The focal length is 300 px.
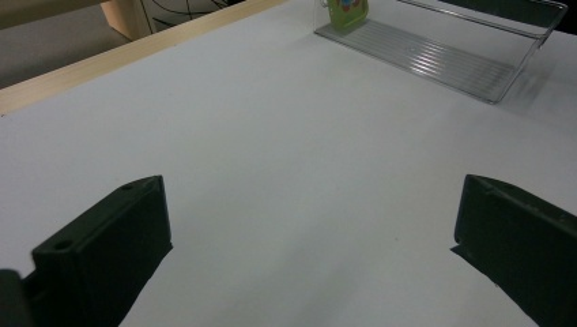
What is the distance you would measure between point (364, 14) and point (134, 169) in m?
0.360

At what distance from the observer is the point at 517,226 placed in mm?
75

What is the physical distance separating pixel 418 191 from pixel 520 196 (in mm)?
171

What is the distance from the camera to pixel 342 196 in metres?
0.235

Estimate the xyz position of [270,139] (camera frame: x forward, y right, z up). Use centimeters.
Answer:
(27.7, -1.7, 2.2)

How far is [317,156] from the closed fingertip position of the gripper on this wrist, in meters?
0.153

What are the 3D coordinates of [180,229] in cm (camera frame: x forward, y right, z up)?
(21.3, -7.8, -4.8)

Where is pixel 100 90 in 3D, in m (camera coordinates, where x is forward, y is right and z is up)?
(0.323, -0.208, 0.080)

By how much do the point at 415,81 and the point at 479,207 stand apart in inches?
11.84

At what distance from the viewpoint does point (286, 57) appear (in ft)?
1.238

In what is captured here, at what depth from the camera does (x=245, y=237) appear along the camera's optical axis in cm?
21.0

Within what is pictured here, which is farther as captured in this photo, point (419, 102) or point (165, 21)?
point (165, 21)

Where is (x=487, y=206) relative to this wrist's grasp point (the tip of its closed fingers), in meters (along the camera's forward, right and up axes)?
(-0.030, 0.047, -0.005)

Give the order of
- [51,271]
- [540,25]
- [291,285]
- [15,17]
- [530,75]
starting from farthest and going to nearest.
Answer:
1. [15,17]
2. [530,75]
3. [540,25]
4. [291,285]
5. [51,271]

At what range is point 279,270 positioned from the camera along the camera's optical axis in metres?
0.195

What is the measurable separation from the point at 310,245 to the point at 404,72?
0.260m

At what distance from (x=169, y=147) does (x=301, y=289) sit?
0.170 meters

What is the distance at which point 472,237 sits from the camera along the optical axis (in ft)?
0.294

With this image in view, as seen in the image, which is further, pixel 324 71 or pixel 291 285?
pixel 324 71

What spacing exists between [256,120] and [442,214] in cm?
18.5

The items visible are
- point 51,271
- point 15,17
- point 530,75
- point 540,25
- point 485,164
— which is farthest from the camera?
point 15,17

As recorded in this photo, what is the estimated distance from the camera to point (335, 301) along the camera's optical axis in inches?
7.20

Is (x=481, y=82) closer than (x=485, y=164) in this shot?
No

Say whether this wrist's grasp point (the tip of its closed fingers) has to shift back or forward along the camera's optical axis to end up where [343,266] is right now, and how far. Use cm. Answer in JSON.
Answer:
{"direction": "forward", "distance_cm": 8.4}

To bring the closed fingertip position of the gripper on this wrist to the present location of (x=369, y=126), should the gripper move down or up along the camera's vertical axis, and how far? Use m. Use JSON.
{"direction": "up", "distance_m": 0.045}

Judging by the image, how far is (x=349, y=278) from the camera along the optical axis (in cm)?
19.2

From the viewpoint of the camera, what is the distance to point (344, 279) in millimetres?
192
